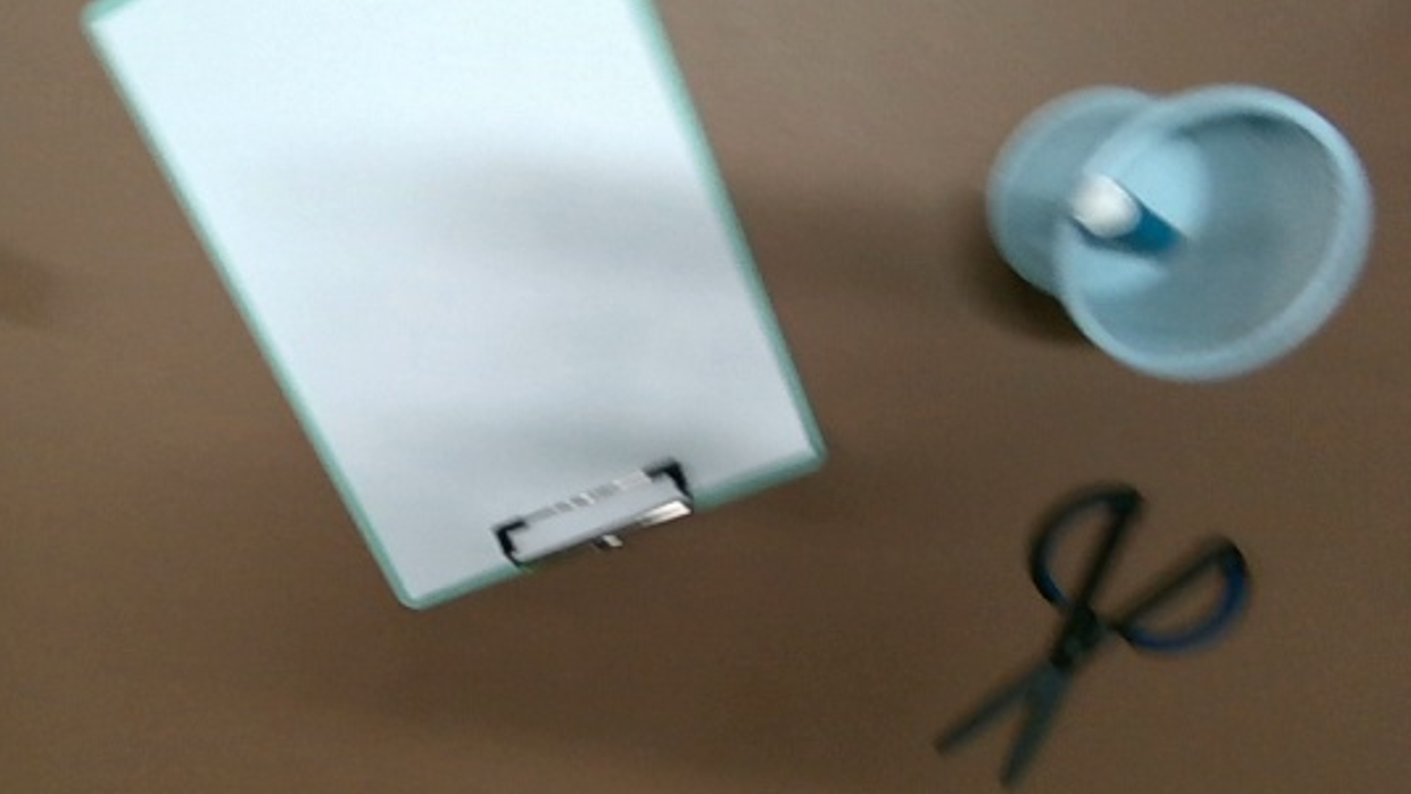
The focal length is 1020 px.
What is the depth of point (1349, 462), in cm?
43.8
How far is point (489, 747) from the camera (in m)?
0.55
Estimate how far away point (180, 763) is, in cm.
57.6
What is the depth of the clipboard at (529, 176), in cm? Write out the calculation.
Real span ~ 22.3 cm
Opposite edges: (232, 293), (692, 113)
Span in pixels = sqrt((692 - 232)**2 + (293 - 113)**2) = 494 px
Depth = focal length * real span / span in pixels = 1020 * 22.3 / 494 = 46.0 cm
